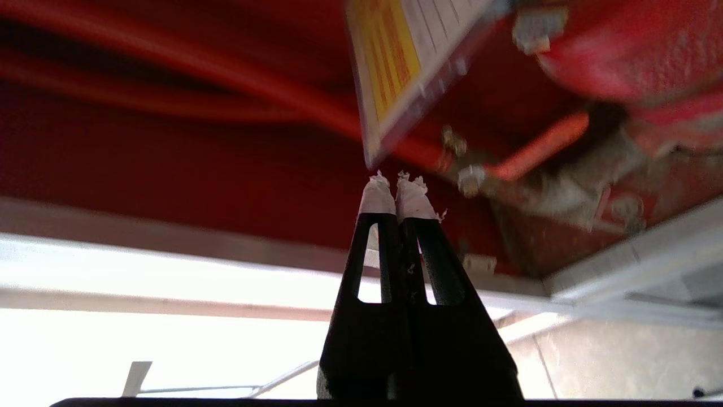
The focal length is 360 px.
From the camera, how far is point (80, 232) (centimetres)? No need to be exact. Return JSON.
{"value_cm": 17}
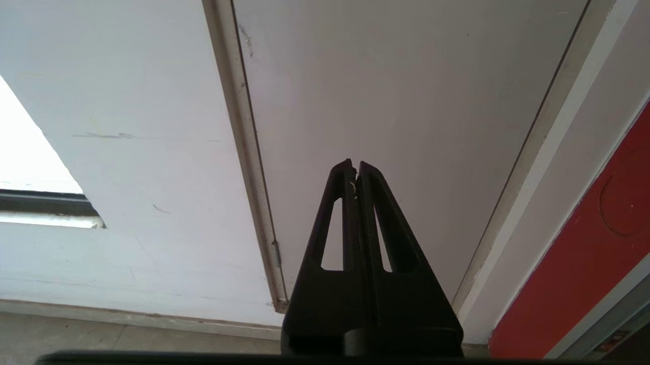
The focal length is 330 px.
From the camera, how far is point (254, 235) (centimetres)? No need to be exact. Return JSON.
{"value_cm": 81}
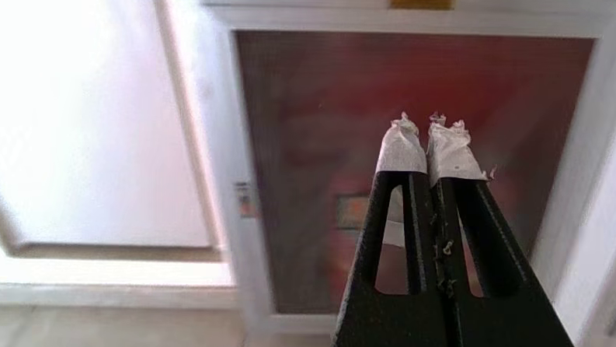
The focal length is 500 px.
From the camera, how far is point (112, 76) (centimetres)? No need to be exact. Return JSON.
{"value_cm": 109}
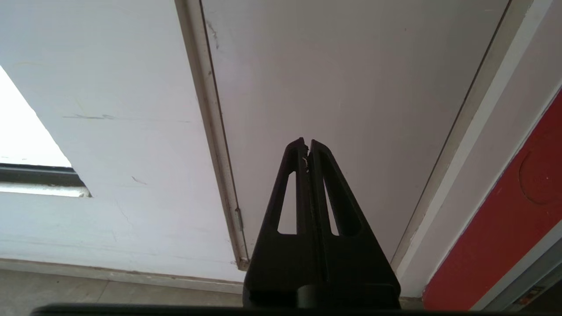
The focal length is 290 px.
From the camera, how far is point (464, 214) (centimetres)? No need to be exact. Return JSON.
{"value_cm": 72}
